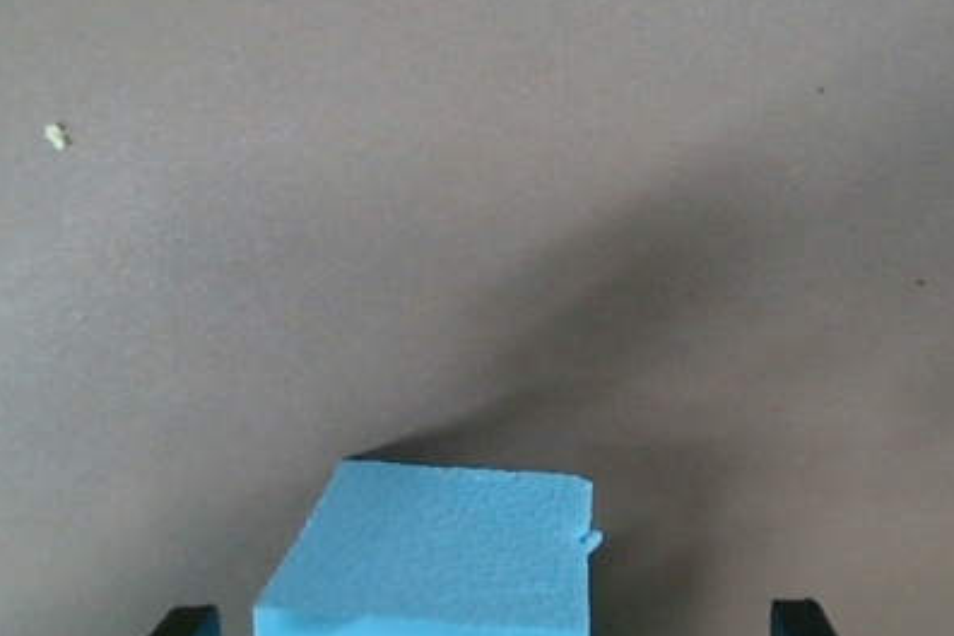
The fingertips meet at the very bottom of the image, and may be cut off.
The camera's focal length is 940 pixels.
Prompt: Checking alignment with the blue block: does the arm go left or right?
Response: left

